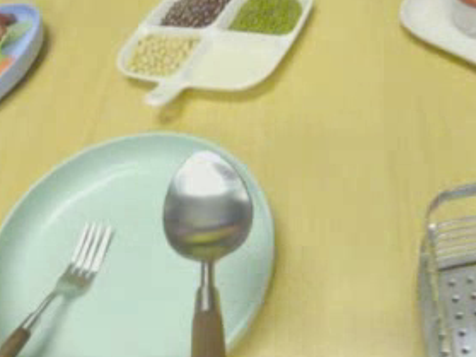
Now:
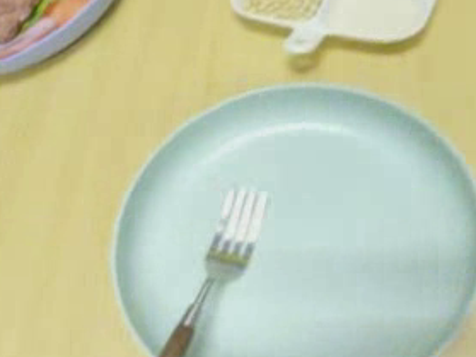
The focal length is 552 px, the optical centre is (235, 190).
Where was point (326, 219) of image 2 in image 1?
[153, 247]
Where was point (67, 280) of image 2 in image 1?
out of view
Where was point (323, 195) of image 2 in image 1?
[154, 227]
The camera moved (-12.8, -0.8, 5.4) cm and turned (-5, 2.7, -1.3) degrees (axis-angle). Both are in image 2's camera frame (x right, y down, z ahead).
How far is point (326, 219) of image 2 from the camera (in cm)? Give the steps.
Same point in image 1: (153, 247)
Lens distortion: too large to triangulate
Depth by eye ≈ 31.9 cm
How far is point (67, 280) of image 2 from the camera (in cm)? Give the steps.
Same point in image 1: out of view, so can't triangulate
Depth by eye ≈ 33.7 cm
